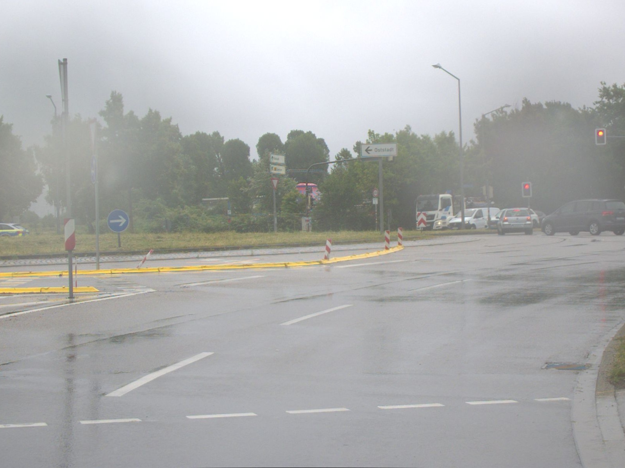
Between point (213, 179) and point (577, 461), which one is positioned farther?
point (213, 179)

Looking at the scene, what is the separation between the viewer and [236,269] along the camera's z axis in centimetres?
2821

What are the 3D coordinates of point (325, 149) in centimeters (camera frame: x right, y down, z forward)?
(45, -286, 4579)

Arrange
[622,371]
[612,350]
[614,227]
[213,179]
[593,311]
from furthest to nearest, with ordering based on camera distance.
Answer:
[614,227]
[213,179]
[593,311]
[612,350]
[622,371]

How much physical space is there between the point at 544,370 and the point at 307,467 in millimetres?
5144

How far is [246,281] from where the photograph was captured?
79.7 feet

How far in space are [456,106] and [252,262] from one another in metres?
16.1

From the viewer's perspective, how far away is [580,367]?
12520 mm

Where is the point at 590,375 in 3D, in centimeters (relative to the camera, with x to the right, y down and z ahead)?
(248, 126, 1194)

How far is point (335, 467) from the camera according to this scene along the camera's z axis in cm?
774

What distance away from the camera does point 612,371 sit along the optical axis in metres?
11.5

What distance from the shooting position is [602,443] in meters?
8.58

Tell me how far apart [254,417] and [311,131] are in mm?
36683

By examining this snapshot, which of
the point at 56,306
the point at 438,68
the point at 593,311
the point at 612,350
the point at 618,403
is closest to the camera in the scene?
the point at 618,403

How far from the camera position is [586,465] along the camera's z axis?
26.2 ft

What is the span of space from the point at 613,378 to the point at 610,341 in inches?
117

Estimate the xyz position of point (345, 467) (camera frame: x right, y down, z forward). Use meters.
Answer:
(0.19, 1.32, 7.63)

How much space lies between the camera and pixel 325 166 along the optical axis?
4570cm

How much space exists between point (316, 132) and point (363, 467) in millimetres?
38245

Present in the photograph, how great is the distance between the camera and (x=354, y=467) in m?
7.69

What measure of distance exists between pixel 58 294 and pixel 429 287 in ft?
83.0

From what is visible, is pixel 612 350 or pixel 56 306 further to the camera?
pixel 56 306

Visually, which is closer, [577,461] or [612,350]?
[577,461]
